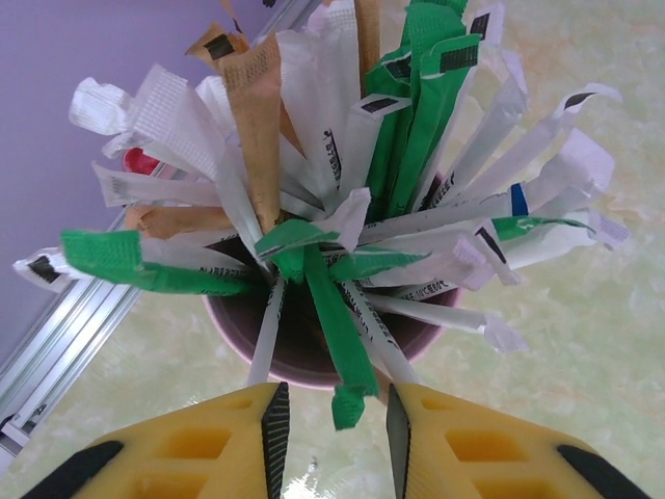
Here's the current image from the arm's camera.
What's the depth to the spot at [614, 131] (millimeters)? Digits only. 319
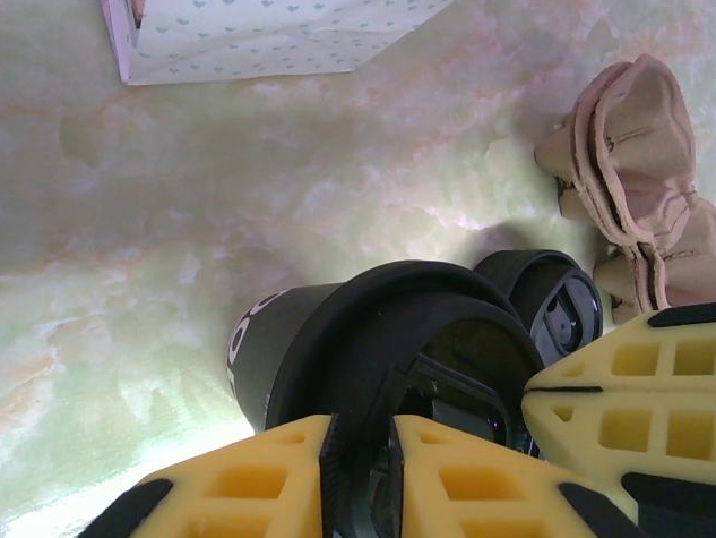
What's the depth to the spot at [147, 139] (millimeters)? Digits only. 186
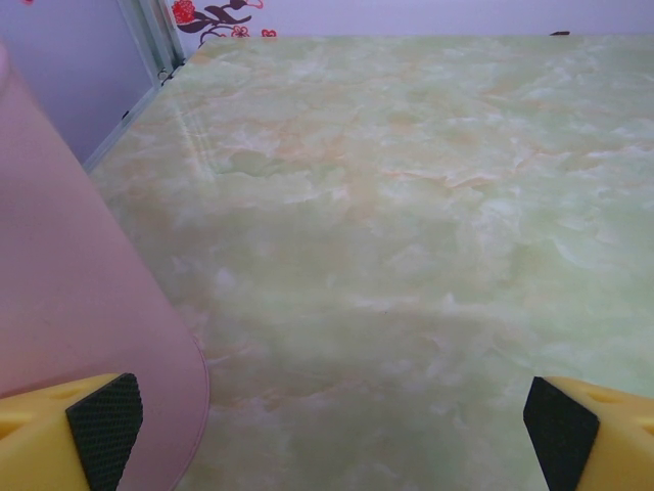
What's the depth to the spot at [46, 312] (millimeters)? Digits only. 86
